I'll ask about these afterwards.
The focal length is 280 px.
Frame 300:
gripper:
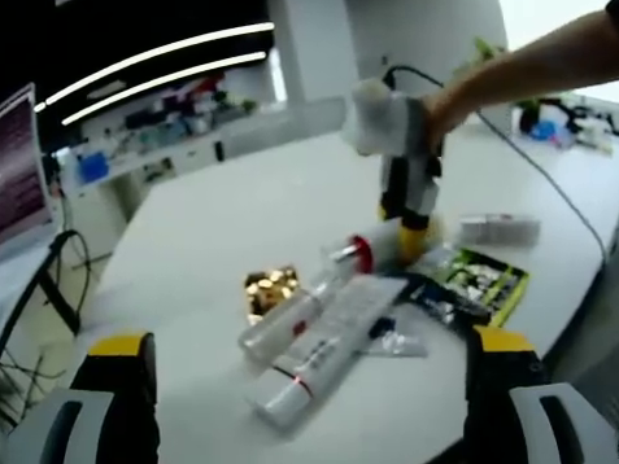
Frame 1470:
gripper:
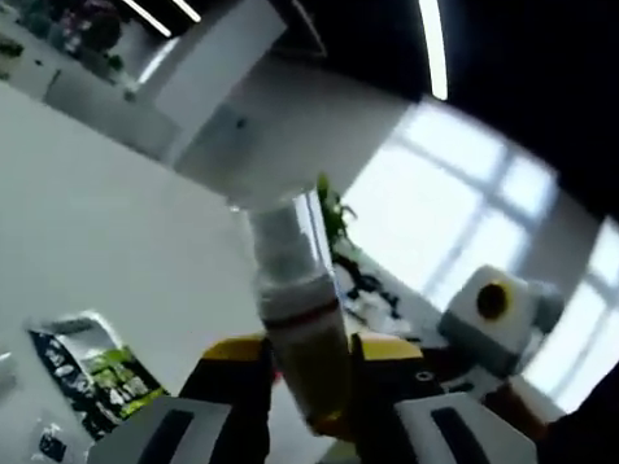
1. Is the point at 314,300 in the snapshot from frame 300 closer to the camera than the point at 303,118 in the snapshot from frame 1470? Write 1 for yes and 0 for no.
1
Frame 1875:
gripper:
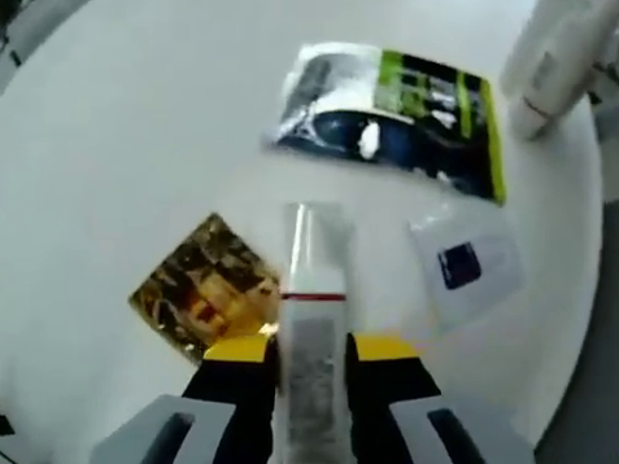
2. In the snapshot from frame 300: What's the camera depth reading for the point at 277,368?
approximately 19.1 centimetres
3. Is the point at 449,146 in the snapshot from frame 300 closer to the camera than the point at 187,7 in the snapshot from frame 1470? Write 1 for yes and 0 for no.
1
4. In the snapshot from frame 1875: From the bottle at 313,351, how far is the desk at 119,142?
approximately 20.0 centimetres
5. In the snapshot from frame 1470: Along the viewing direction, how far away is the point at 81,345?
approximately 19.6 centimetres
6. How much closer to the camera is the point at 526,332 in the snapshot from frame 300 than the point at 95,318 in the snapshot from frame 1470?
6.2 centimetres
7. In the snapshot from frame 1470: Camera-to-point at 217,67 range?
approximately 223.0 centimetres
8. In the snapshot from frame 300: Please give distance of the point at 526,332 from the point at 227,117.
approximately 396.1 centimetres
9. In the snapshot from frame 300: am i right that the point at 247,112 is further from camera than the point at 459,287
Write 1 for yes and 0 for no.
1
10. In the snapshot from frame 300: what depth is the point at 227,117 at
approximately 350.3 centimetres
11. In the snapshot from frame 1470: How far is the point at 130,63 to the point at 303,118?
approximately 378.3 centimetres
